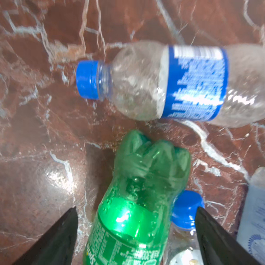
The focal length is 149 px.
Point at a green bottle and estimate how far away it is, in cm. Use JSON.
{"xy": [144, 165], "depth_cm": 10.8}
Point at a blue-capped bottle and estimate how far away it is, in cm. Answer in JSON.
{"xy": [187, 206], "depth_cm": 12.3}
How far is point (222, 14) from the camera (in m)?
0.172
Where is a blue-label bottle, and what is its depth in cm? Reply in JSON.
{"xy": [195, 82], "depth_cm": 10.3}
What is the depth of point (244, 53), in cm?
10.6
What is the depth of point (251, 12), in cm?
17.8
